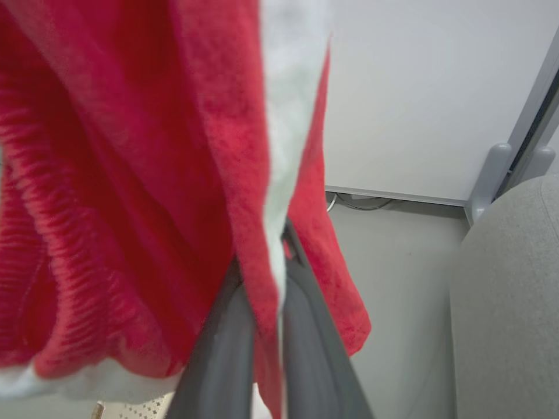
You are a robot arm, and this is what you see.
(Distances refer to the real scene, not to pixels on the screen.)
The spot at [383, 70] lies at a distance from the spot at [442, 88] of about 4.7 inches.
The direct distance between the spot at [503, 360] and the spot at [358, 74] works out to 20.5 inches.
The distance from the spot at [410, 252] to the spot at [362, 249] is 4.5 inches.
The z-distance from the camera to the spot at [344, 18] is 20.3 inches.
